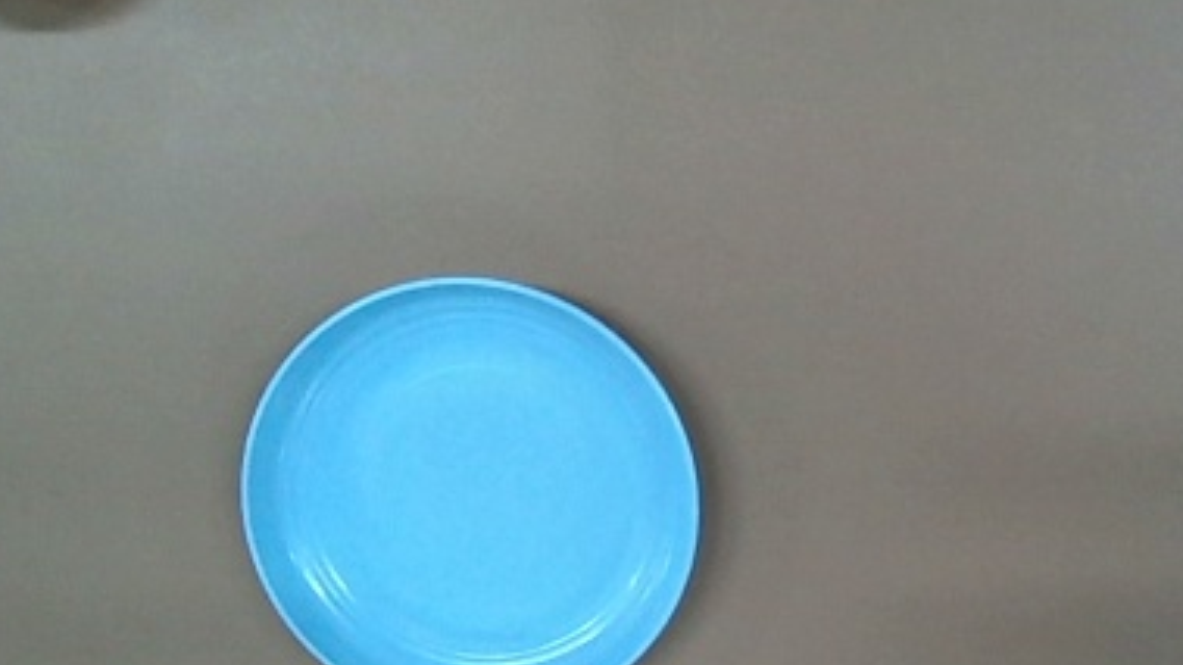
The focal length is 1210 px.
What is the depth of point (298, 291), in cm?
52.9
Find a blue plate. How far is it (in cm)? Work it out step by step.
Position in the image: (466, 463)
Edge pixels: (245, 499), (697, 499)
Span in pixels = 697 - 245 = 452 px
True span ~ 19.9 cm
Distance from the camera = focal length * true span / span in pixels = 1210 * 19.9 / 452 = 53.3 cm
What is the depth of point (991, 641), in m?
0.559
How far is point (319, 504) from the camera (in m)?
0.540
